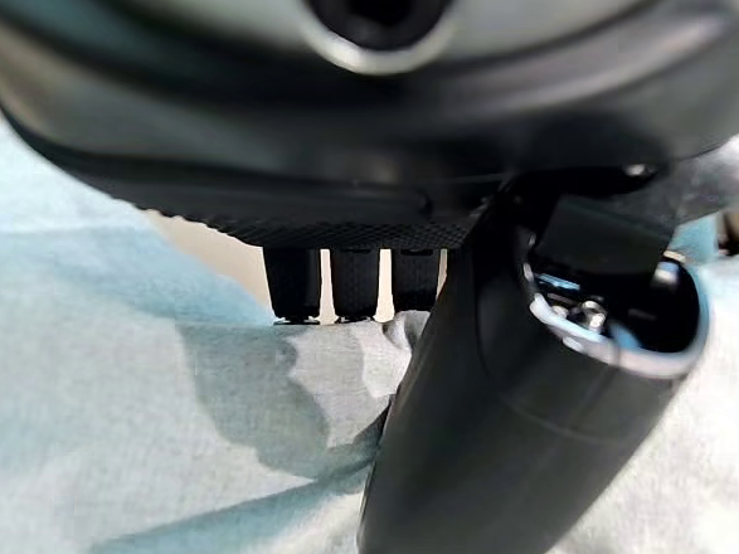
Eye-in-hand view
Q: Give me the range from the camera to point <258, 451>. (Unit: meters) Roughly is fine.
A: That's 0.10 meters.
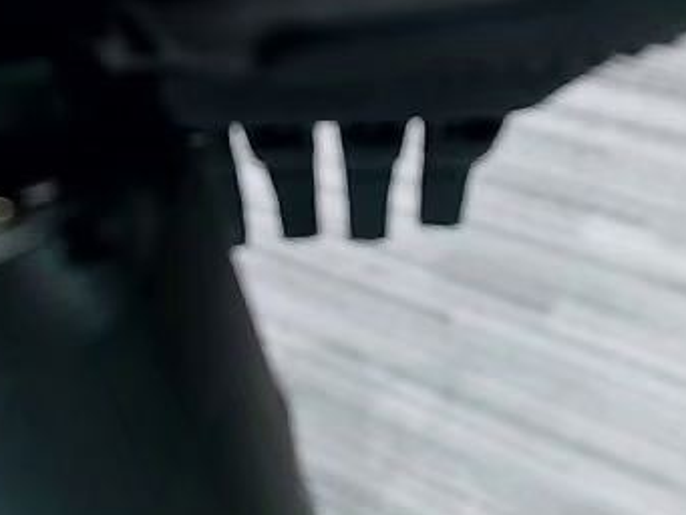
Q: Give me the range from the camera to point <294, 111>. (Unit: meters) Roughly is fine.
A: That's 0.07 meters.
